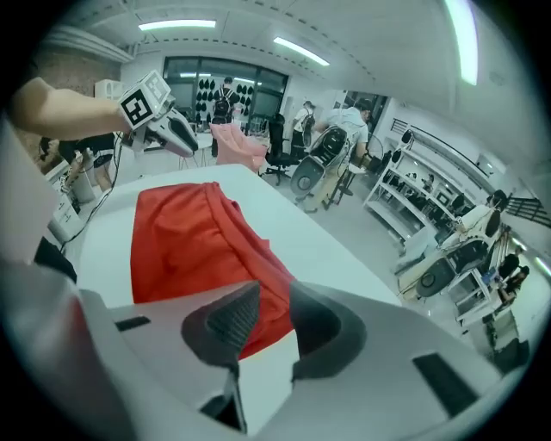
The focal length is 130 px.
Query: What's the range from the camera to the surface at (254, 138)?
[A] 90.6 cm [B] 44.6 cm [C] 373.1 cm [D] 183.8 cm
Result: [C] 373.1 cm
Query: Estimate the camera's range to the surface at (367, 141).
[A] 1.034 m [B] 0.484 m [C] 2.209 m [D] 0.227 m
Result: [A] 1.034 m
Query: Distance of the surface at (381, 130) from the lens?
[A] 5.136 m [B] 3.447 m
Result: [A] 5.136 m
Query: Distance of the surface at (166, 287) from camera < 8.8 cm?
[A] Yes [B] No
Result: [B] No
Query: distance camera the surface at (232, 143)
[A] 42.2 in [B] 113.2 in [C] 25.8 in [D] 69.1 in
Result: [D] 69.1 in
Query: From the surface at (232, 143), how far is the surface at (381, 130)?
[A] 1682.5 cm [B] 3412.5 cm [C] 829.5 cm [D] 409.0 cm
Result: [C] 829.5 cm
